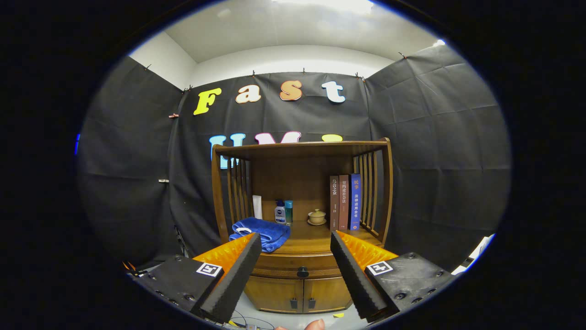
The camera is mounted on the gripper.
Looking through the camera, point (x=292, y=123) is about 109.8 centimetres away.
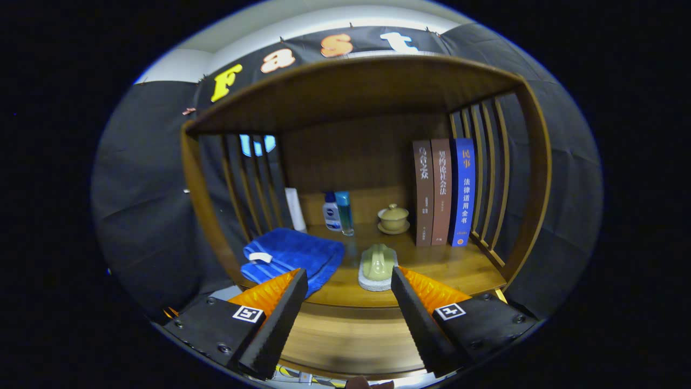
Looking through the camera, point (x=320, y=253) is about 33.1 centimetres away.
